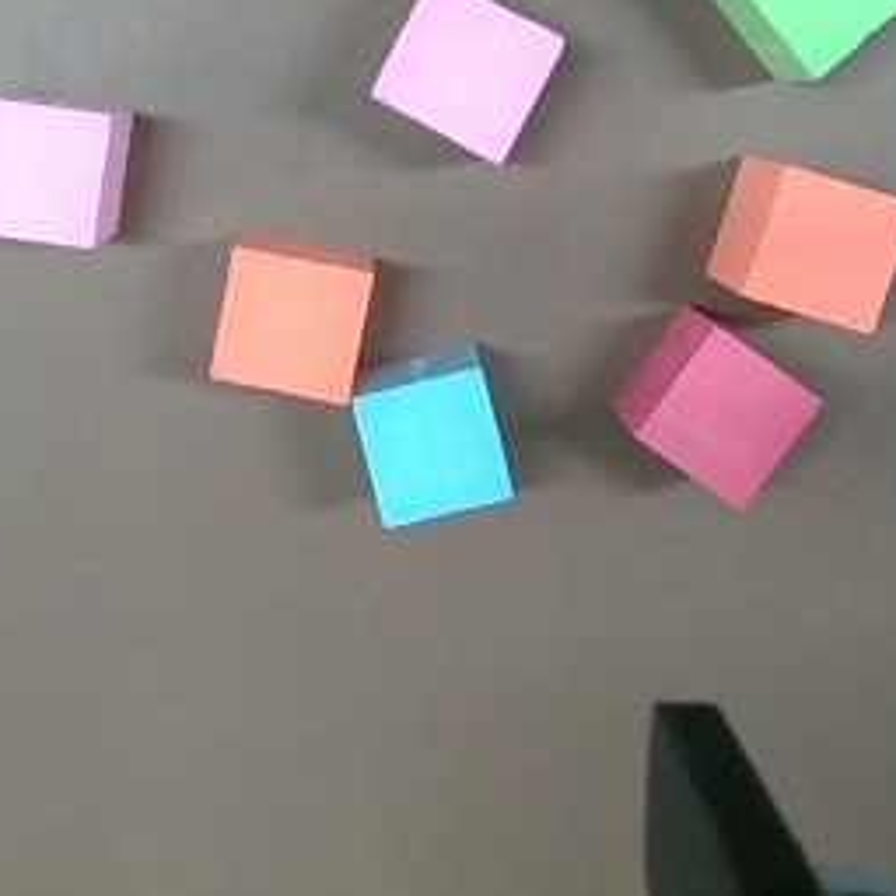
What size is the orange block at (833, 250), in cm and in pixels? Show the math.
Actual size ≈ 7.4 cm
Edges: (726, 218), (893, 269)
Size in the image = √((893 - 726)² + (269 - 218)²) = 175 px
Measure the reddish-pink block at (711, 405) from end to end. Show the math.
Actual size ≈ 7.6 cm
Edges: (645, 357), (783, 458)
Size in the image = √((783 - 645)² + (458 - 357)²) = 171 px
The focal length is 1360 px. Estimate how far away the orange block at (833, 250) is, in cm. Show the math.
Depth = focal length × actual size / size in the image = 1360 × 7.4 / 175 = 57.5 cm
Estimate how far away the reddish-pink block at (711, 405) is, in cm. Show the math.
Depth = focal length × actual size / size in the image = 1360 × 7.6 / 171 = 60.4 cm
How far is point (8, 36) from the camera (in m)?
0.64
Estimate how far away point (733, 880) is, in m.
0.12
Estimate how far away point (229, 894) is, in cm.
68.7
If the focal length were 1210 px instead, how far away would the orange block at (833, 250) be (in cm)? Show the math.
Depth = focal length × actual size / size in the image = 1210 × 7.4 / 175 = 51.2 cm
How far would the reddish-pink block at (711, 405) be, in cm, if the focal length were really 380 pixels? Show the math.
Depth = focal length × actual size / size in the image = 380 × 7.6 / 171 = 16.9 cm
